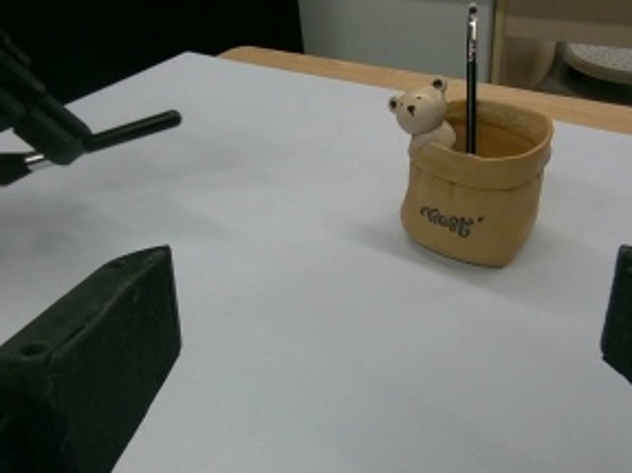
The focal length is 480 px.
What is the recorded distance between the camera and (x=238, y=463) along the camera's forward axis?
0.213 m

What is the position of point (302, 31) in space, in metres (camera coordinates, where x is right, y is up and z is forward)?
(-0.049, 0.785, 1.834)

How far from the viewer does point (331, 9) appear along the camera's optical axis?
5.590 ft

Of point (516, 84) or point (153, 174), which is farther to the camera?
point (516, 84)

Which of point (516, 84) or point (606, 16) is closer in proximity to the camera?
point (606, 16)

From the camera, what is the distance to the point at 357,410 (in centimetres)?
22.3

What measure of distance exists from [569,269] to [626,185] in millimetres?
102

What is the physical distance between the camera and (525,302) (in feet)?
0.841

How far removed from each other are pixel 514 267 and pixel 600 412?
3.80 inches

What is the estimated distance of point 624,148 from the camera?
1.165 feet

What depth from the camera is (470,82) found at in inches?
11.09

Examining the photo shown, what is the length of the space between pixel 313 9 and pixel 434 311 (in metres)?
1.723

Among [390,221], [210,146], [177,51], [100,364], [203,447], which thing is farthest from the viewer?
[177,51]

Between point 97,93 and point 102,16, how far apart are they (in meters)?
0.729

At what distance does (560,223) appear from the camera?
0.987 ft

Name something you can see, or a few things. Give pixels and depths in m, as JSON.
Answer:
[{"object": "thin dark pencil-like stick", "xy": [472, 75], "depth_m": 0.280}]

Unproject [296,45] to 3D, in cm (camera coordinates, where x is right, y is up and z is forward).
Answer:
(-6.9, 68.6, 171.4)

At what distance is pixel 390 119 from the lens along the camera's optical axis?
1.471 ft
